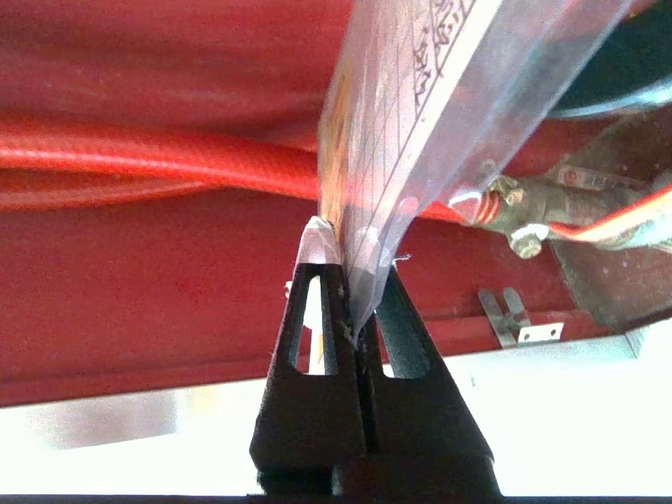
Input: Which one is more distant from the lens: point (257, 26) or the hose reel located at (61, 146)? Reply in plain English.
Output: Point (257, 26), I'd say.
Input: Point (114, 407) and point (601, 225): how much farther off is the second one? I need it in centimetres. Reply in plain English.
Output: Depth difference is 3.5 cm.
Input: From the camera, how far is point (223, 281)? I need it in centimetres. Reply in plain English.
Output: 25.5 cm from the camera.
